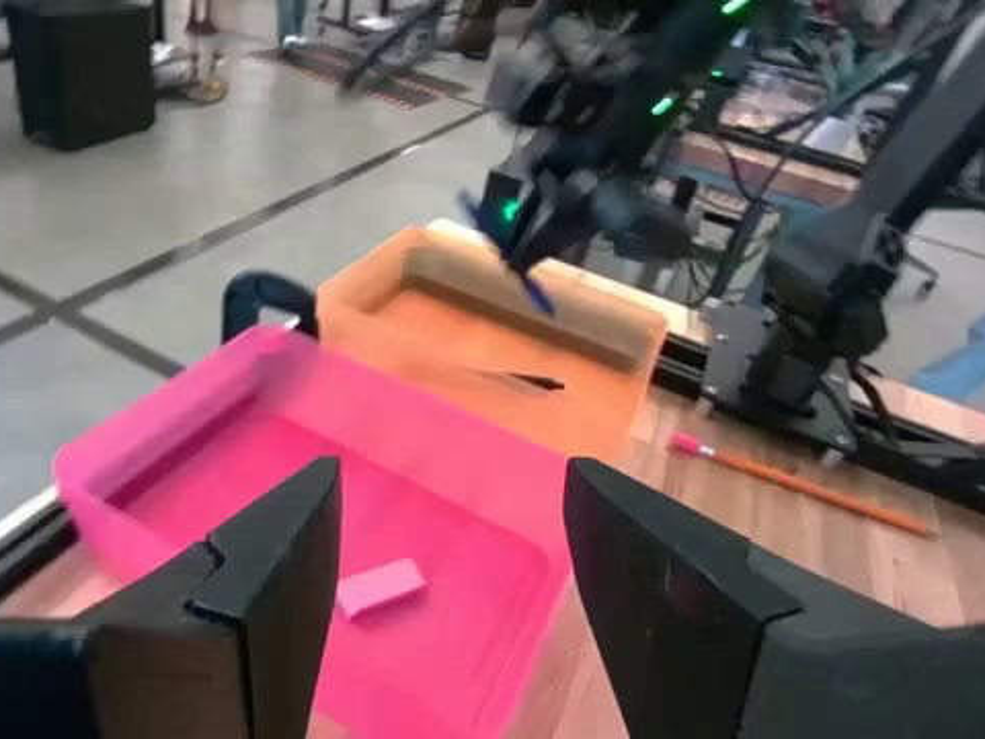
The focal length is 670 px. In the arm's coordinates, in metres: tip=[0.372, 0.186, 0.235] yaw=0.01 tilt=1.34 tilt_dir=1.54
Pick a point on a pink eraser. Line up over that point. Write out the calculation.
Pink eraser: at (380, 590)
Going straight down, the gripper lands: below the image
Error right in the image ≈ 0.009 m
Error up in the image ≈ 0.167 m
Image right, in the arm's axes = (cos(yaw), sin(yaw)) = (cos(0.01), sin(0.01)) = (1.000, 0.010)
Image up, in the arm's axes = (-sin(yaw), cos(yaw)) = (-0.010, 1.000)
Move = error right * image right + error up * image up = 0.009 * (1.000, 0.010) + 0.167 * (-0.010, 1.000) = (0.007, 0.167) m
Goal = tip + move = (0.372, 0.186) + (0.007, 0.167) = (0.379, 0.353) m
Length of the move = sqrt(0.007^2 + 0.167^2) = 0.167 m
Lined up before moving (within 0.02 m)? 0.167 >= 0.02, so no
